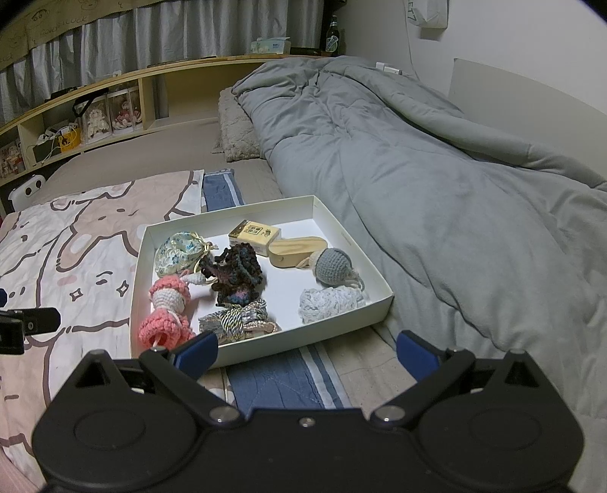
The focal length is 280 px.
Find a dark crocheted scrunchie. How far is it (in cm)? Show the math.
Position in the image: (233, 273)
Opposite edges: (211, 285), (260, 267)
Size in pixels = √((260 − 211)² + (285 − 267)²) = 52 px
Actual size ≈ 7.1 cm
Distance = focal length × actual size / size in pixels = 280 × 7.1 / 52 = 38.2 cm
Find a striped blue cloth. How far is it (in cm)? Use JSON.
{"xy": [273, 379], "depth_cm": 29.1}
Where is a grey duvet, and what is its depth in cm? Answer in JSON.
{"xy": [436, 190], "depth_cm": 36.7}
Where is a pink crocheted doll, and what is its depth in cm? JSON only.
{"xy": [167, 307], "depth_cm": 31.0}
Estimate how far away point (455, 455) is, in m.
0.04
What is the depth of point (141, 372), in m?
0.07
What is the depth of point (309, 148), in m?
0.60
